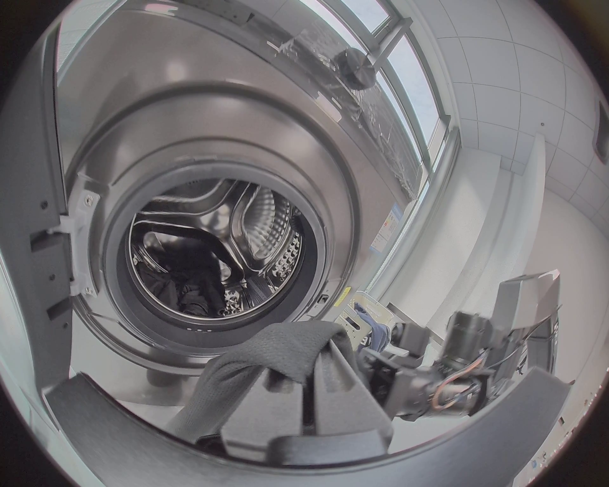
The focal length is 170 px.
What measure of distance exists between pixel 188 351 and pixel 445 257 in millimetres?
2536

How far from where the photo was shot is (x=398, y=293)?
2037mm

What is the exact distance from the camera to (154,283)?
1.062 feet

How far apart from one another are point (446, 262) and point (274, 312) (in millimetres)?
2353

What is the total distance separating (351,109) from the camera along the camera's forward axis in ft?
0.544

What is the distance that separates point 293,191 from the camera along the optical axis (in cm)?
18.9

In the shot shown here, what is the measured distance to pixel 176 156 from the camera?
11.7 cm

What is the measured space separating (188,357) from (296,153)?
0.372 meters

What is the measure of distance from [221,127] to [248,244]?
0.417 meters

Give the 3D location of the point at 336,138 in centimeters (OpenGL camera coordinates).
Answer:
(4.0, 12.9, -18.0)

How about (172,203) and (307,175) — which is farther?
(172,203)

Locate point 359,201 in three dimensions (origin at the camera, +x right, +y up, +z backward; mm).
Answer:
(89, 66, -250)

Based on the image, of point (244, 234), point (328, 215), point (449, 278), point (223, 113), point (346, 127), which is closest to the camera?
point (223, 113)

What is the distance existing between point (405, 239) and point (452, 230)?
0.718m

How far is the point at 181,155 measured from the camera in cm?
11.9

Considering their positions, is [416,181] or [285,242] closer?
[416,181]

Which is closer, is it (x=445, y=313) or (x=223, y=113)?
(x=223, y=113)

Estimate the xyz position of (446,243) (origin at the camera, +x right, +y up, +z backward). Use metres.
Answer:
(1.868, -0.009, -1.751)

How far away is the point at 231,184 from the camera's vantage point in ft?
1.308

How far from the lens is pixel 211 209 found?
39.3 centimetres

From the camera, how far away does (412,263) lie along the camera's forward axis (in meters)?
1.989

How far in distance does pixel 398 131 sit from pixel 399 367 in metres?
0.335

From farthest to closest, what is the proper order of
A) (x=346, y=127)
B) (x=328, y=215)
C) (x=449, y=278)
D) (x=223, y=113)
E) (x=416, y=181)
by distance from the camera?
(x=449, y=278)
(x=416, y=181)
(x=328, y=215)
(x=346, y=127)
(x=223, y=113)
